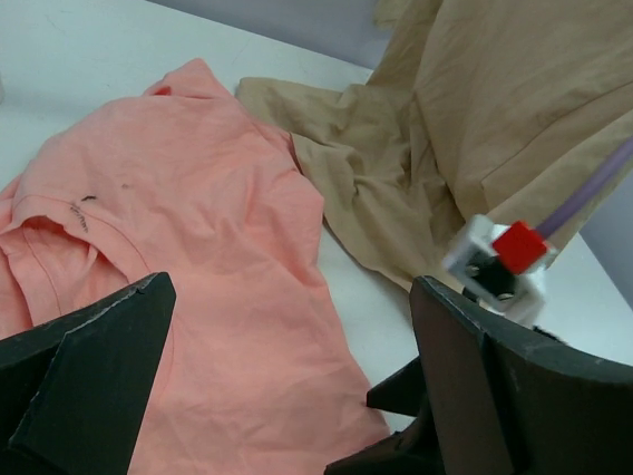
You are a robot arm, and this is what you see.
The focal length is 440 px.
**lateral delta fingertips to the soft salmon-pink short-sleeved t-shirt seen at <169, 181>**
11.2 cm to the left.

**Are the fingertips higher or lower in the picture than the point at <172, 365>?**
Higher.

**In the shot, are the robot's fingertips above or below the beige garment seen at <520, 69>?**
Below.

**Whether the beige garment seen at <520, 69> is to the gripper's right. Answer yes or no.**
Yes.

